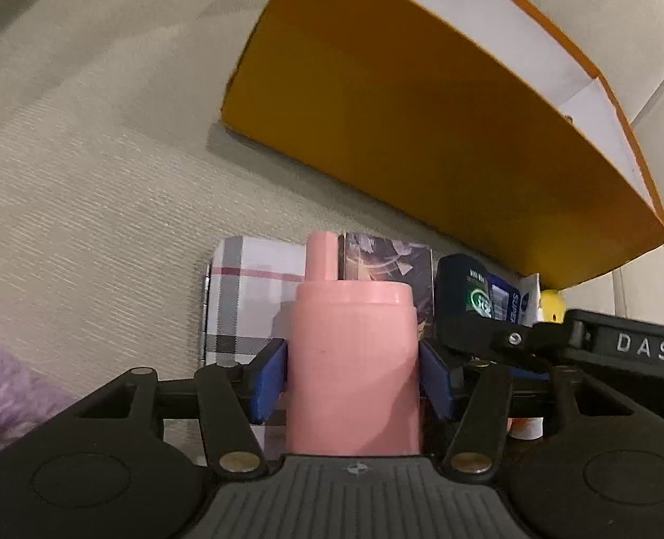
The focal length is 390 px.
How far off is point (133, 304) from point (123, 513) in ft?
0.437

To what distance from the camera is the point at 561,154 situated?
0.539ft

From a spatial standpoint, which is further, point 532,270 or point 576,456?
point 532,270

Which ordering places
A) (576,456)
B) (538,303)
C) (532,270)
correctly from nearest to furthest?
(576,456)
(538,303)
(532,270)

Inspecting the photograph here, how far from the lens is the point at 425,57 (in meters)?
0.140

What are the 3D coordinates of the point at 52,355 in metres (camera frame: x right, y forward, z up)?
(-0.124, 0.140, -0.039)

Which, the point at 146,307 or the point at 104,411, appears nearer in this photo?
the point at 104,411

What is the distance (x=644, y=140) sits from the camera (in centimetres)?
40.2

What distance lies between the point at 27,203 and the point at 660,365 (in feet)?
0.884

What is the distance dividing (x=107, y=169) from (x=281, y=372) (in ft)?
0.445

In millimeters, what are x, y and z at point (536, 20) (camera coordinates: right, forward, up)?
(178, 264, 220)

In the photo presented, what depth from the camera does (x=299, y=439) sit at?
0.409 ft

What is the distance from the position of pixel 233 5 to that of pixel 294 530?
12.57 inches

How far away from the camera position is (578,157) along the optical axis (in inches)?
6.37

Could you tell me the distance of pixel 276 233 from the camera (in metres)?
0.205

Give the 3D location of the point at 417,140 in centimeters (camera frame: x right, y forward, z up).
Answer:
(4.1, 18.2, 6.3)

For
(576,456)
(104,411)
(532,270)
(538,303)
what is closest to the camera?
(576,456)

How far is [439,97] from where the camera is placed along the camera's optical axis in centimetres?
15.6

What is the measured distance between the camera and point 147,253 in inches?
6.80

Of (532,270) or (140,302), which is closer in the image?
(140,302)

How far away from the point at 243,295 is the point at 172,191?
0.221 feet

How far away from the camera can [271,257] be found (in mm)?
177

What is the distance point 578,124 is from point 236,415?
38.7cm
